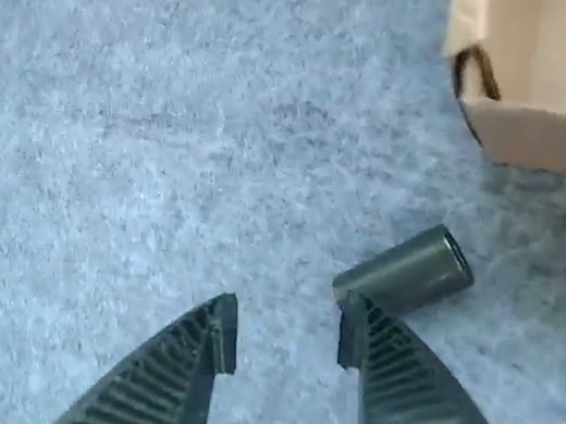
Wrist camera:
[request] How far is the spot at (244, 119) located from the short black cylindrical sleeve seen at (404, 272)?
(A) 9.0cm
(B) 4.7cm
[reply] A
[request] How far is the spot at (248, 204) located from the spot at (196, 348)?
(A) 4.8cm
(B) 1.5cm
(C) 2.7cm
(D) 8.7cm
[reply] D
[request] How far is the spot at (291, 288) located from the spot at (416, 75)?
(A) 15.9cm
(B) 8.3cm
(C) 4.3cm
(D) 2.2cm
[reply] B
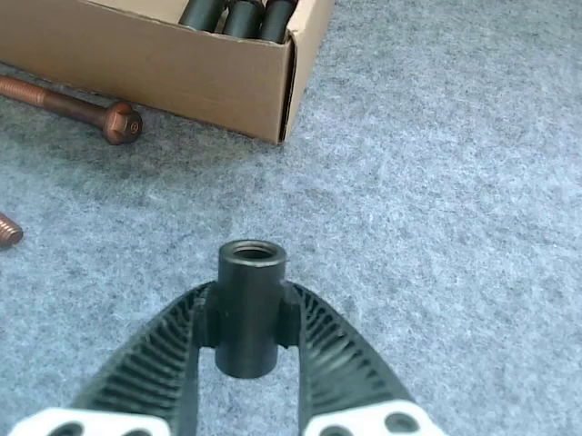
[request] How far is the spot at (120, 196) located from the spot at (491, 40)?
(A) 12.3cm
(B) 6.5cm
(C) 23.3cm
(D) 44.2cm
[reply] C
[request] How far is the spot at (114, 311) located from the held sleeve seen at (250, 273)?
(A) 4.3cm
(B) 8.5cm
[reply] B
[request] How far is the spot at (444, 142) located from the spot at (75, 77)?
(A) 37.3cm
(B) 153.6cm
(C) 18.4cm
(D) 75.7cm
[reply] C
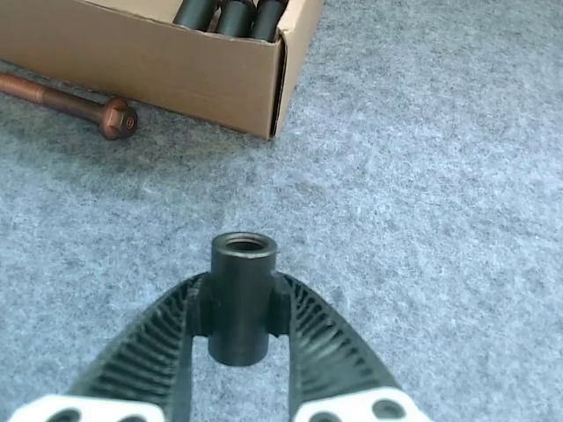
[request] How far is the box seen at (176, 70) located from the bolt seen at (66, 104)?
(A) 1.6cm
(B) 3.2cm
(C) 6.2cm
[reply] C
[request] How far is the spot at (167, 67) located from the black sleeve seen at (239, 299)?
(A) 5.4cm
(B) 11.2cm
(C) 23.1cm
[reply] B
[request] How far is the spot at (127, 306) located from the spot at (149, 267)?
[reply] 1.8cm
